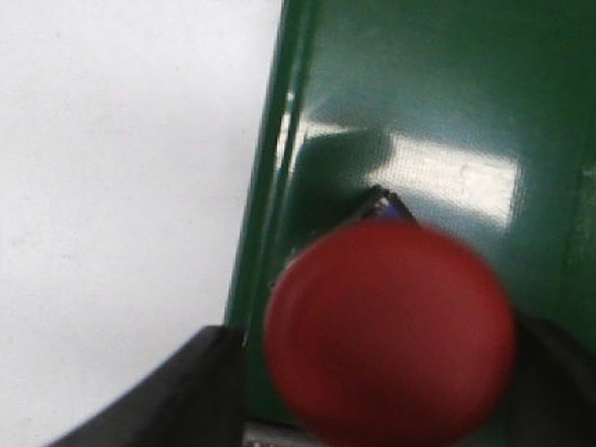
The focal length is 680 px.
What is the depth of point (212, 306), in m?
0.246
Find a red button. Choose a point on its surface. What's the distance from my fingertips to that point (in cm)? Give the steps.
Where the fingertips would meet: at (369, 406), depth ≈ 11.6 cm
Red button: at (391, 340), depth ≈ 10.6 cm
Ahead = object depth - fingertip depth = 10.6 - 11.6 = -1.0 cm
Right of the fingertips ≈ 0.3 cm
Down from the fingertips ≈ -1.3 cm
Total distance = √(ahead² + right² + down²) = √((-1.0)² + 0.3² + (-1.3)²) = 1.7 cm
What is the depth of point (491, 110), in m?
0.177
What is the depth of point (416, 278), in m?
0.106
